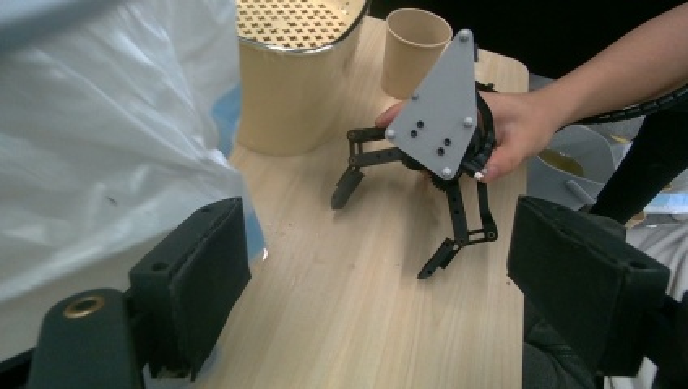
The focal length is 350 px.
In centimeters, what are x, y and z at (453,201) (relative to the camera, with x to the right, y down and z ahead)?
(8.7, 0.6, 27.9)

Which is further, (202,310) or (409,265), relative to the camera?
(409,265)

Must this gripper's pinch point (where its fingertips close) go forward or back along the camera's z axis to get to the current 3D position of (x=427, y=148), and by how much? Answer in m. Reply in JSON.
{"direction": "forward", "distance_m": 0.118}

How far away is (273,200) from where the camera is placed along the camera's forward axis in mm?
330

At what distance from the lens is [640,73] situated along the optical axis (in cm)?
30.7

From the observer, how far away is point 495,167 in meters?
0.257

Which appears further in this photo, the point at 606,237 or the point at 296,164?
the point at 296,164

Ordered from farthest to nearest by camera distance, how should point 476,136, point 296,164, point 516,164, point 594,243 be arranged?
point 296,164 → point 516,164 → point 476,136 → point 594,243

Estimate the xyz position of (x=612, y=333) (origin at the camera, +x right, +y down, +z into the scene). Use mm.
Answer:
(51, 26, 66)

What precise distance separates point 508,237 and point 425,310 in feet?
0.384

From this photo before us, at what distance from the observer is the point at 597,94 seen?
302 millimetres

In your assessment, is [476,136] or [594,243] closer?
[594,243]

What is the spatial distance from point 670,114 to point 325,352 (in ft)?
1.614

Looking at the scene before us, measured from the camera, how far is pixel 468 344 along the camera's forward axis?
27.8 cm

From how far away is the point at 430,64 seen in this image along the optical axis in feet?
1.261

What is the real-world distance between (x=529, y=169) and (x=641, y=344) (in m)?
0.902

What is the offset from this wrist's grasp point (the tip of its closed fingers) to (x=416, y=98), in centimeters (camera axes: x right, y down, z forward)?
(3.7, -7.0, 11.4)

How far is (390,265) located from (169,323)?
0.846 feet

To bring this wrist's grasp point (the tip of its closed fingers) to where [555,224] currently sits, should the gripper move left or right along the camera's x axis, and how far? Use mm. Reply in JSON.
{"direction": "right", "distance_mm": 39}

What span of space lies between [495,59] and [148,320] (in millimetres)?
551

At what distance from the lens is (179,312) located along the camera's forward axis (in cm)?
6.4

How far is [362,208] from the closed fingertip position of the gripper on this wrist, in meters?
0.224

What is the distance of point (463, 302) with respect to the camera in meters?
0.297

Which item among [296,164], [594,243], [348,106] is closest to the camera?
[594,243]

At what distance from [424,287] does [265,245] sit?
14.0 centimetres

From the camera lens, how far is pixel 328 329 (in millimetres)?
272

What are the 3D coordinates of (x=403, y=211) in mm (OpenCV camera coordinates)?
(57, 16, 341)
